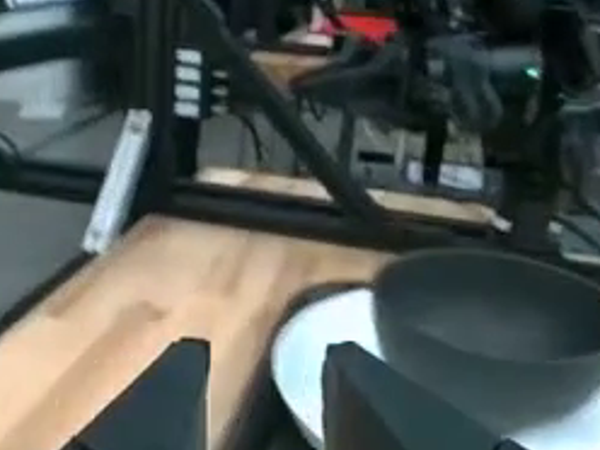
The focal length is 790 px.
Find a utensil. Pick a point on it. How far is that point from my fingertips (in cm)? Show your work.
Where the fingertips would meet: at (278, 387), depth ≈ 10.9 cm
Utensil: at (504, 330), depth ≈ 50.7 cm
Ahead = object depth - fingertip depth = 50.7 - 10.9 = 39.8 cm
Right of the fingertips ≈ 18.4 cm
Down from the fingertips ≈ 3.2 cm
Total distance = √(ahead² + right² + down²) = √(39.8² + 18.4² + 3.2²) = 44.0 cm
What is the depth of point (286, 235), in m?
0.76
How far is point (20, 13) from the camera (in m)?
0.87
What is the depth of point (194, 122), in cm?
79.5
